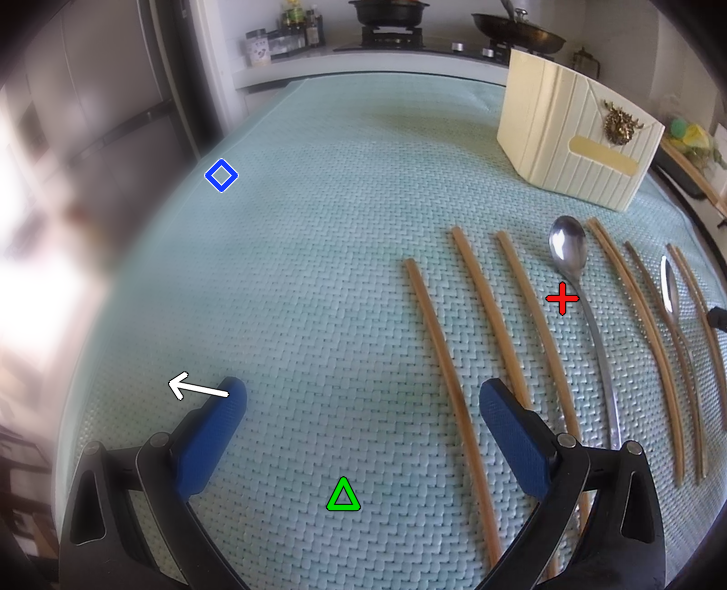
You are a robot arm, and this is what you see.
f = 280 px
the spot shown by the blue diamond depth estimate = 9.8 inches
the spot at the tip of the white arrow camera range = 5.1 inches
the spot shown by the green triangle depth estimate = 3.9 inches
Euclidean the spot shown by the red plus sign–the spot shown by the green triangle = 6.6 inches
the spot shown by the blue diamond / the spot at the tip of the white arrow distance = 8.6 inches
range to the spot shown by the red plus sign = 5.8 inches
